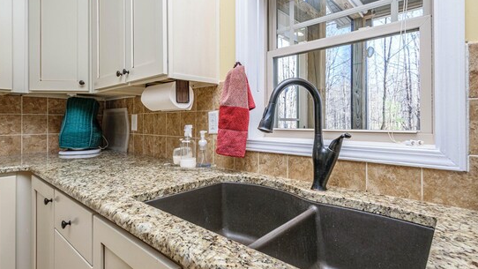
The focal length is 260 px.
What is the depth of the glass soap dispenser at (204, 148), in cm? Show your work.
Endpoints: (204, 130), (204, 167)
Real size ≈ 19.1 cm
Apparent size = 167 − 130 = 37 px
Distance from the camera = focal length × real size ÷ apparent size = 260 × 19.1 ÷ 37 = 134.2 cm
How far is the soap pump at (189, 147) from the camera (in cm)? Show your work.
Endpoints: (188, 124), (188, 169)
Real size ≈ 22.9 cm
Apparent size = 169 − 124 = 45 px
Distance from the camera = focal length × real size ÷ apparent size = 260 × 22.9 ÷ 45 = 132.3 cm
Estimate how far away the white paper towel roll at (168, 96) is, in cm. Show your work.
Endpoints: (140, 97), (193, 95)
Real size ≈ 26.7 cm
Apparent size = √((193 − 140)² + (97 − 95)²) = 53 px
Distance from the camera = focal length × real size ÷ apparent size = 260 × 26.7 ÷ 53 = 131.0 cm
